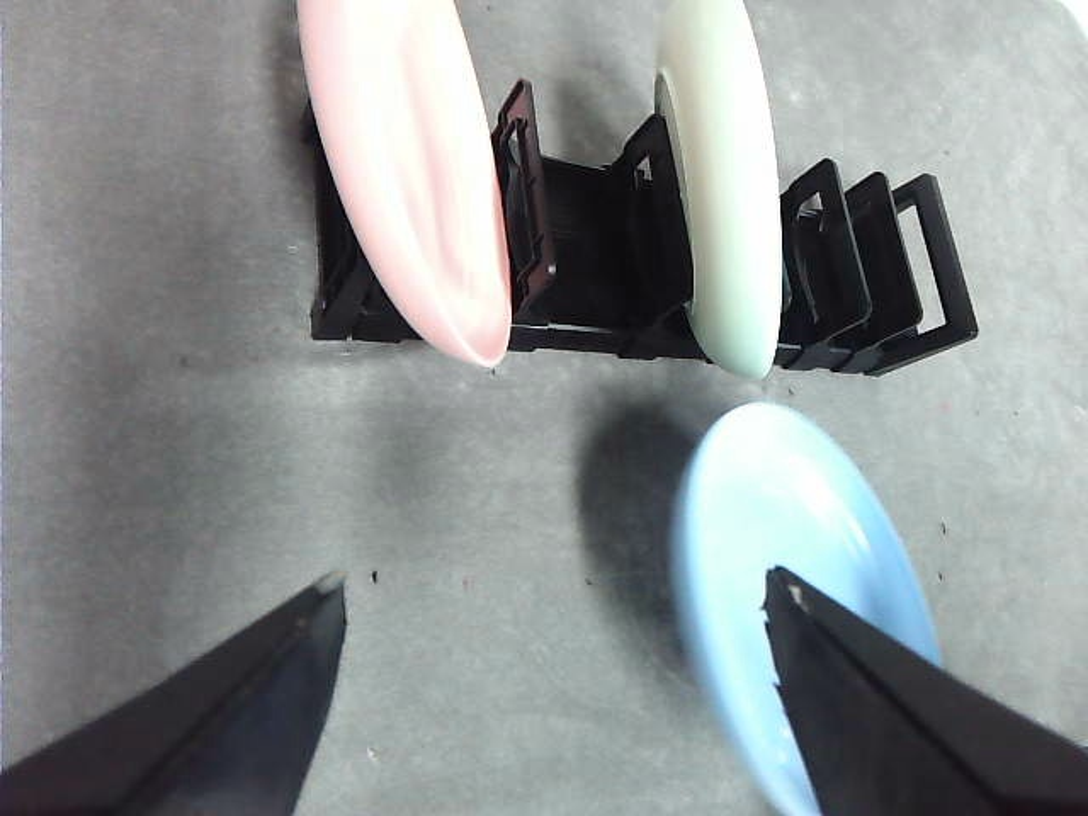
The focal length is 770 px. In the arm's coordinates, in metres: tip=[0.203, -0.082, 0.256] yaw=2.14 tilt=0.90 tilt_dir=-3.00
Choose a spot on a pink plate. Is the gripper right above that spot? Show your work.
Pink plate: at (376, 77)
Spot straight below the gripper: (292, 702)
Error right in the image ≈ -0.026 m (measured in the arm's xy plane; from this camera angle, the point appears right of the landing spot)
Error up in the image ≈ 0.170 m
Image right, in the arm's axes = (cos(yaw), sin(yaw)) = (cos(2.14), sin(2.14)) = (-0.539, 0.842)
Image up, in the arm's axes = (-sin(yaw), cos(yaw)) = (-0.842, -0.539)
Move = error right × image right + error up × image up = -0.026 × (-0.539, 0.842) + 0.170 × (-0.842, -0.539) = (-0.129, -0.114) m
New position = tip + move = (0.203, -0.082) + (-0.129, -0.114) = (0.074, -0.196) m
Length of the move = √((-0.129)² + (-0.114)²) = 0.172 m
Lined up (within 0.02 m)? 0.172 ≥ 0.02, so no
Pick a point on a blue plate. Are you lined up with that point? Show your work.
Blue plate: at (772, 493)
Spot straight below the gripper: (292, 702)
Error right in the image ≈ 0.239 m
Error up in the image ≈ 0.113 m
Image right, in the arm's axes = (cos(yaw), sin(yaw)) = (cos(2.14), sin(2.14)) = (-0.539, 0.842)
Image up, in the arm's axes = (-sin(yaw), cos(yaw)) = (-0.842, -0.539)
Move = error right × image right + error up × image up = 0.239 × (-0.539, 0.842) + 0.113 × (-0.842, -0.539) = (-0.224, 0.140) m
New position = tip + move = (0.203, -0.082) + (-0.224, 0.140) = (-0.021, 0.058) m
Length of the move = √((-0.224)² + 0.140²) = 0.264 m
Lined up (within 0.02 m)? 0.264 ≥ 0.02, so no
